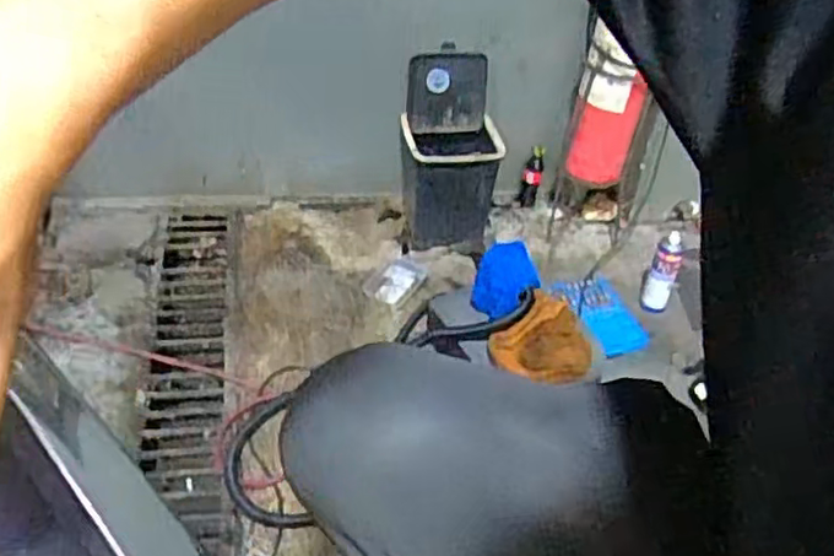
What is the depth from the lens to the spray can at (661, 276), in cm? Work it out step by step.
Opposite edges: (676, 230), (648, 311)
True span across the view ~ 19.5 cm
Span in the image = sqrt((676 - 648)**2 + (311 - 230)**2) = 86 px
Focal length ~ 790 px
Distance = focal length * true span / span in the image = 790 * 19.5 / 86 = 179.1 cm
